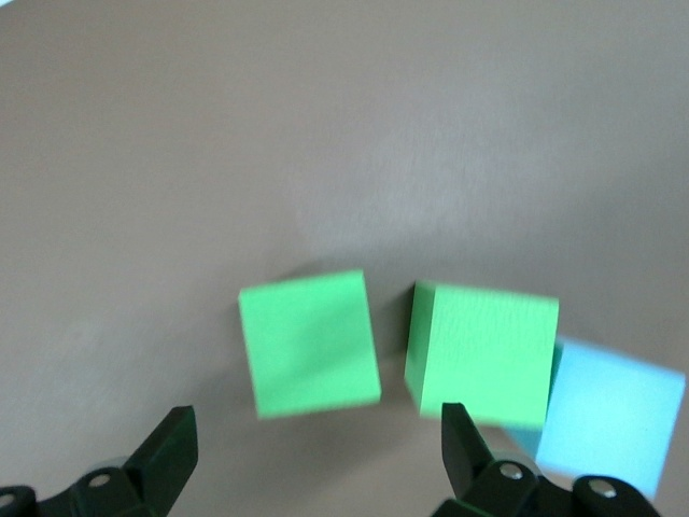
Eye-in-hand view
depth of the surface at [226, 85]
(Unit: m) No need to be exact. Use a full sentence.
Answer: In camera coordinates, the surface at [226, 85] has a depth of 0.26 metres.
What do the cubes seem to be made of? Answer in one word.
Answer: Foam
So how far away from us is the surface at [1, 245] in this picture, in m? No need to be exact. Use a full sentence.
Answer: The camera sees the surface at [1, 245] at a depth of 0.26 metres.
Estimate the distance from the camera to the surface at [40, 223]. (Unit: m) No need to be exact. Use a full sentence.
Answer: The surface at [40, 223] has a depth from the camera of 0.26 metres.
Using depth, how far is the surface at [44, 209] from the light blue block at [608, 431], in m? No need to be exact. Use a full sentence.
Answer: A string stretched from the surface at [44, 209] to the light blue block at [608, 431] would measure 0.34 metres.
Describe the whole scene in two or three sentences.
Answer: A plain grey surface fills most of the view, and its upper part is nearly empty. Two bright green cubes sit near each other, with a light blue block close to the right-hand one. The two black fingers of a gripper reach in from the bottom of the picture.
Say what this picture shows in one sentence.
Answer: Two green blocks and a light blue block sit on a plain grey surface, with black gripper fingers at the bottom edge.
